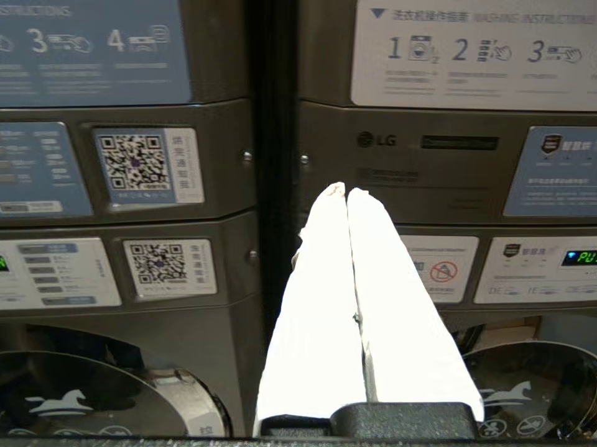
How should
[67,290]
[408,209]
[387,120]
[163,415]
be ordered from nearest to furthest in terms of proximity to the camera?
1. [387,120]
2. [408,209]
3. [67,290]
4. [163,415]

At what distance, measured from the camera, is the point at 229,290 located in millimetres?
524

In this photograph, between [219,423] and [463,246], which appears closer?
[463,246]

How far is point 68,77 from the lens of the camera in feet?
1.210

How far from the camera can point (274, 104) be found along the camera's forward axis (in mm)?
438

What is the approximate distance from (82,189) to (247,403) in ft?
1.419

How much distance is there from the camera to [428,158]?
0.413 m

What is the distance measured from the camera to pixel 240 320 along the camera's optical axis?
56.1 centimetres

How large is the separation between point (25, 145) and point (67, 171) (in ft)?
0.137

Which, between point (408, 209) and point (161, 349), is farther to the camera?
point (161, 349)

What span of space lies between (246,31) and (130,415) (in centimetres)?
61.0

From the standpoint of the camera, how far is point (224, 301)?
53.2 cm

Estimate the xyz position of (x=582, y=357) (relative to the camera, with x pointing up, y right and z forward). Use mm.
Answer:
(-209, 440, 611)

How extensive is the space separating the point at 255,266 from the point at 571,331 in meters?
0.463

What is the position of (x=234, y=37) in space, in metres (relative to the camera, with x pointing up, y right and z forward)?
(0.171, -0.058, 0.376)

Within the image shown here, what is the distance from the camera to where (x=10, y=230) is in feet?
1.479

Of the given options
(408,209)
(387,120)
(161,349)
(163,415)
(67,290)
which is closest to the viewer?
(387,120)

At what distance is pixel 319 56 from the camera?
0.374 meters

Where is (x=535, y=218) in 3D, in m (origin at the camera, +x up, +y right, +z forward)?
(0.006, 0.268, 0.451)

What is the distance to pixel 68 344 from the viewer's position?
1.877 feet

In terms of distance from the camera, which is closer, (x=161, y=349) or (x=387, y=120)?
(x=387, y=120)

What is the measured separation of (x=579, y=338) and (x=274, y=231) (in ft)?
1.556

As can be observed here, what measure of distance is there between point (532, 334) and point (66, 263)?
0.624 m
